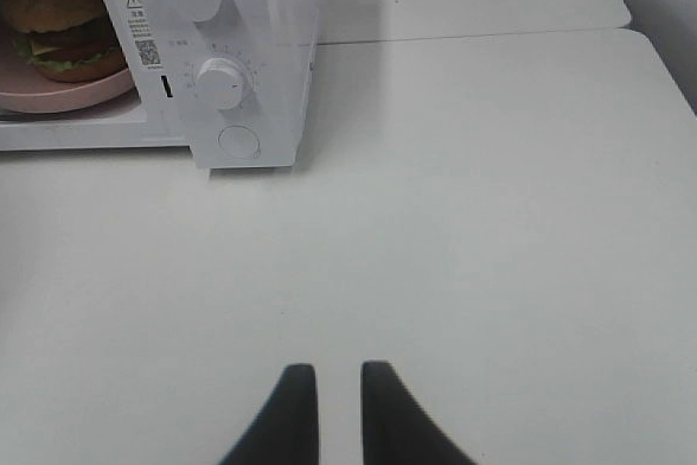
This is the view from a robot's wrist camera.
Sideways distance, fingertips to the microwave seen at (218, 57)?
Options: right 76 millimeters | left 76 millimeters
left 76 millimeters
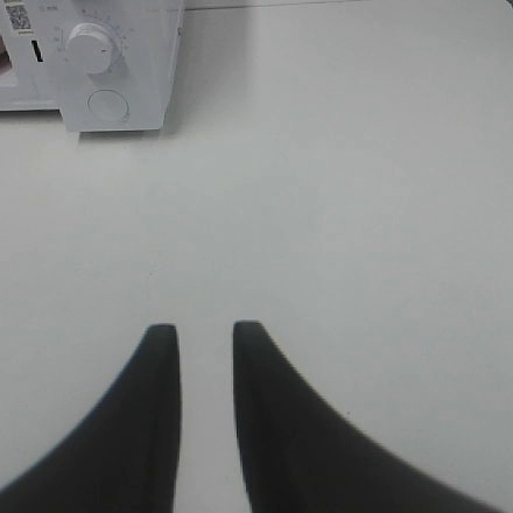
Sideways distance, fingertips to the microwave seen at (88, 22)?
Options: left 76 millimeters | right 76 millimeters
left 76 millimeters
